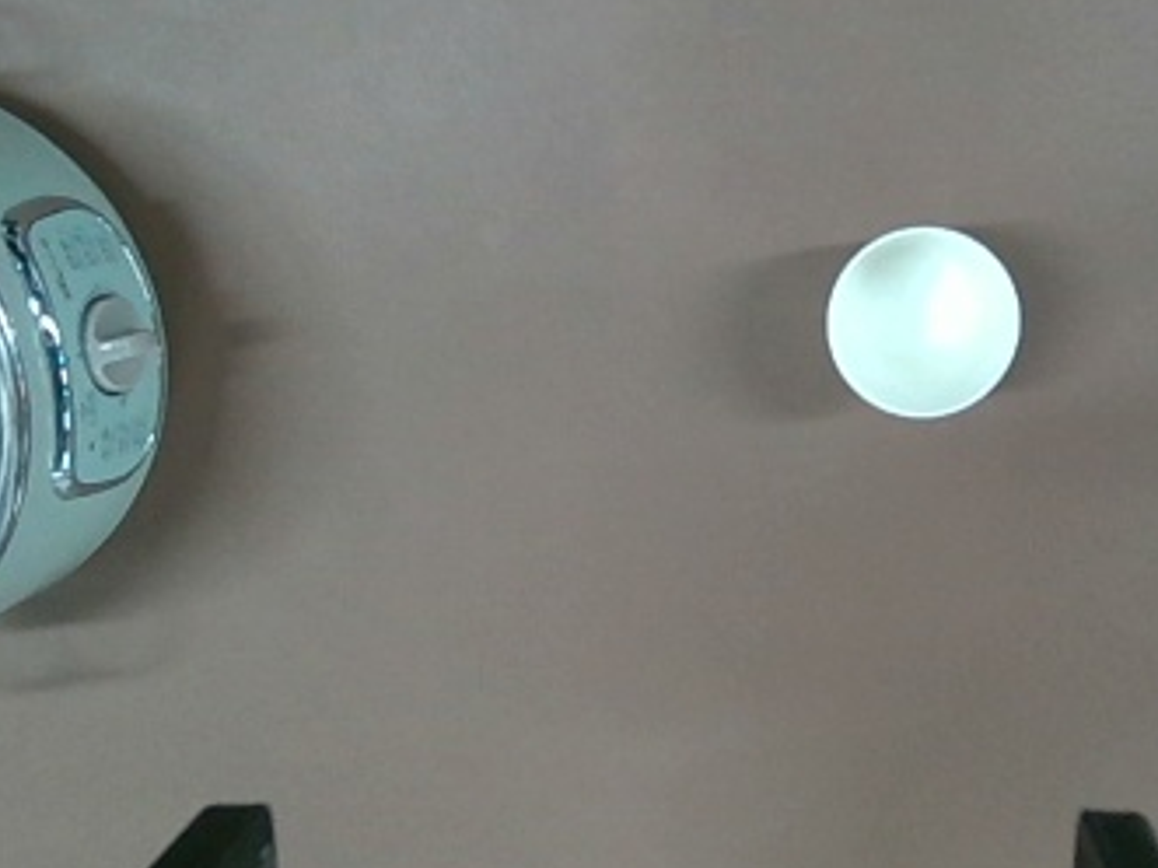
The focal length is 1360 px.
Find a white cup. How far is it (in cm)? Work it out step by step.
Location: (925, 313)
Edges: (827, 323), (1019, 323)
Size in the image = 1019 - 827 = 192 px
True size ~ 8.0 cm
Distance from the camera = focal length * true size / size in the image = 1360 * 8.0 / 192 = 56.7 cm
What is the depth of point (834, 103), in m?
0.611
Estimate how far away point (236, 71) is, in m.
0.614
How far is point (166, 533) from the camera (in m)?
0.654
